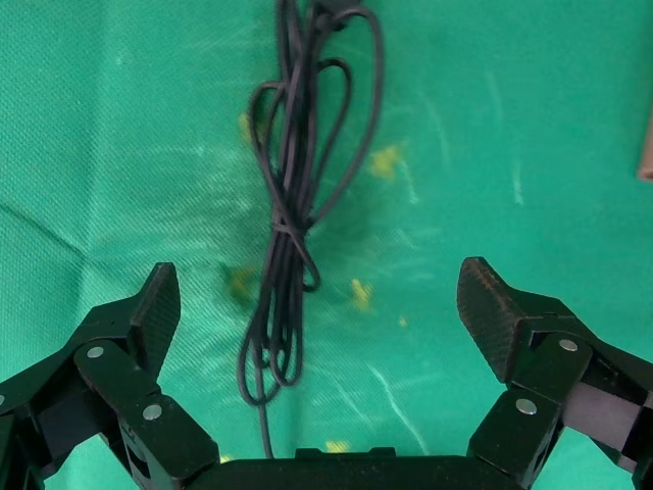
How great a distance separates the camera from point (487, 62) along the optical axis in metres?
0.20

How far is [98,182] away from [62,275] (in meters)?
0.04

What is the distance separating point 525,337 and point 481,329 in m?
0.02

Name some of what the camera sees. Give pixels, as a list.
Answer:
- cord (293, 204)

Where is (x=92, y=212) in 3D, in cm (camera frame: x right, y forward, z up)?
(-8.6, 15.6, 1.2)

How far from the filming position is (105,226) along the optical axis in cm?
15.8

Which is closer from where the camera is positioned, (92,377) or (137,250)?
(92,377)

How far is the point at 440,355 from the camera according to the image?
0.23m

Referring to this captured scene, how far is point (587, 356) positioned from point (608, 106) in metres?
0.18

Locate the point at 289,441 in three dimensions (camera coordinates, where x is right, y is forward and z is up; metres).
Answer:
(-0.018, 0.206, -0.092)

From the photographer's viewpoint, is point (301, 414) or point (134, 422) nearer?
point (134, 422)

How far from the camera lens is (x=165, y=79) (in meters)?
0.15

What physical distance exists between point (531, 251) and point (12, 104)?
0.23 m

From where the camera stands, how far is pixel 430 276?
0.700 feet

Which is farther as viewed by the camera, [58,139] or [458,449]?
[458,449]

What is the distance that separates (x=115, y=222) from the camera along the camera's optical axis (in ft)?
0.52

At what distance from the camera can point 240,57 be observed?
6.40 inches

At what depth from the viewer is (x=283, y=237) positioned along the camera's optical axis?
0.575 feet
